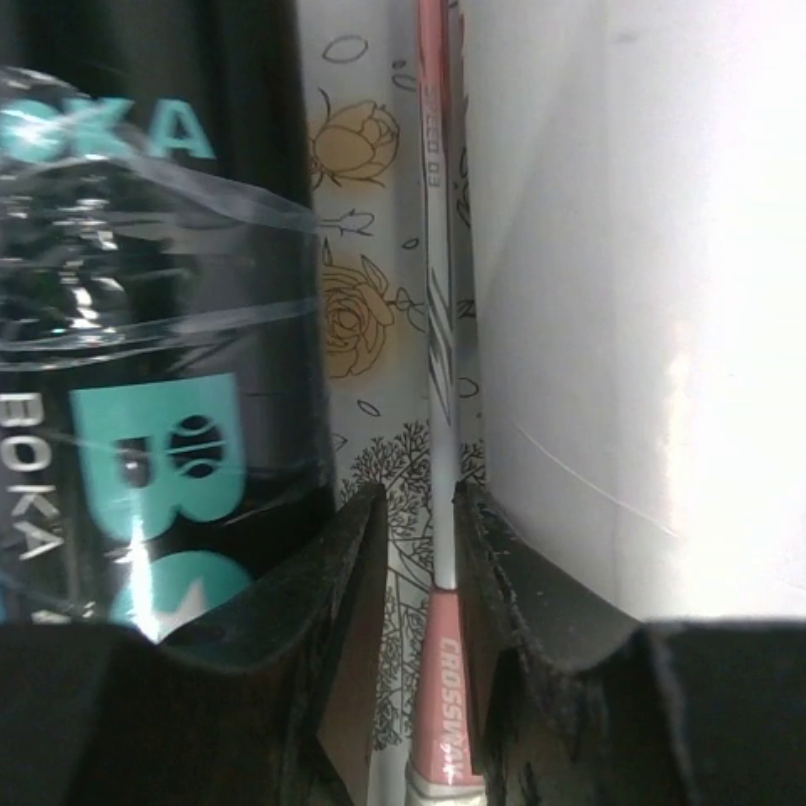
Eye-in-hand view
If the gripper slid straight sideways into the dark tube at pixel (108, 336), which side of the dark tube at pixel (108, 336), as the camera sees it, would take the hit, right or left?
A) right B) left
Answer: A) right
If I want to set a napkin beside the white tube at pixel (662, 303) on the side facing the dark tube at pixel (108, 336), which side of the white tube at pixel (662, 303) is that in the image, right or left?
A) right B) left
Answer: B) left
